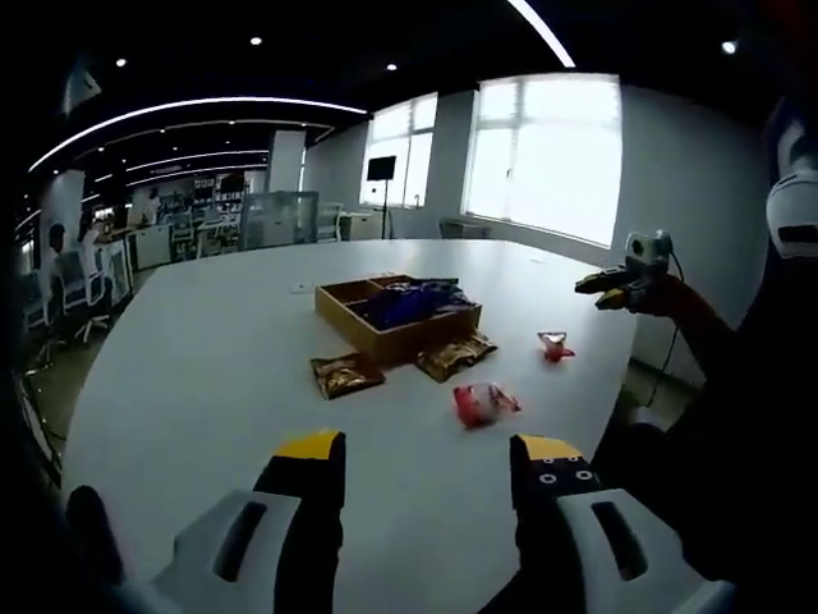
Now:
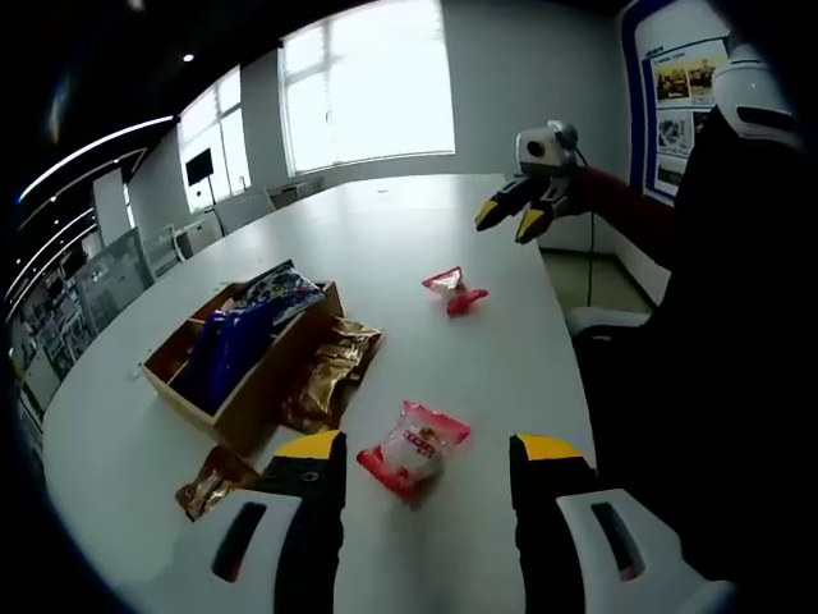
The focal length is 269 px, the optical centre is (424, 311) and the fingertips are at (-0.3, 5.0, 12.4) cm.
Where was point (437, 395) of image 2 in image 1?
[513, 391]
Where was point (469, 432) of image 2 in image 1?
[520, 411]
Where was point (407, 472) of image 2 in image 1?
[478, 405]
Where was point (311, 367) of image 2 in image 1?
[446, 343]
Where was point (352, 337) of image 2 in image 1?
[479, 341]
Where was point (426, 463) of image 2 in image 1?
[490, 409]
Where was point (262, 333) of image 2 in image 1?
[427, 309]
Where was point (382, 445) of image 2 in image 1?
[474, 386]
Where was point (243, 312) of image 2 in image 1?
[418, 293]
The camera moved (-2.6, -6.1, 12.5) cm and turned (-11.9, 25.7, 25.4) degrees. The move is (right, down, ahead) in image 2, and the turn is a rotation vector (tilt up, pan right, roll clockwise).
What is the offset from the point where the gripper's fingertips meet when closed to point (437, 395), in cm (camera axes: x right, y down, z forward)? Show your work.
In image 1: (513, 391)
Lens distortion: small
With the camera's turn undone = (513, 391) rotated by (11.9, -25.7, -25.4) degrees = (403, 315)
Parallax in y = 315 - 395 = -80 px
Pixels from centre = 315 - 311 = 4 px
Depth = (focal length * move down - pixels from centre * move ahead) / parallax = (269 * (-6.1) - 4 * 12.5) / (-80) = (-1640.9 - 50) / (-80) = -1690.9 / (-80) = 21.1 cm
Right of the camera ≈ 1.1 cm
Down from the camera ≈ 6.9 cm
From the fingertips = (right, down, depth) - fingertips = (1.1, 6.9, 21.1) - (-0.3, 5.0, 12.4) = (1.4, 1.9, 8.7) cm
If I closed now, would that point be between the fingertips? no
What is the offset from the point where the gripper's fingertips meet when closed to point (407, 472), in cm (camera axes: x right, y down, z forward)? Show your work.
In image 1: (478, 405)
Lens distortion: too large to triangulate
Depth ≈ 13.6 cm
Right of the camera ≈ -1.0 cm
Down from the camera ≈ 9.4 cm
From the fingertips = (right, down, depth) - fingertips = (-1.0, 9.4, 13.6) - (-0.3, 5.0, 12.4) = (-0.7, 4.4, 1.2) cm
If I closed now, would that point be between the fingertips? no
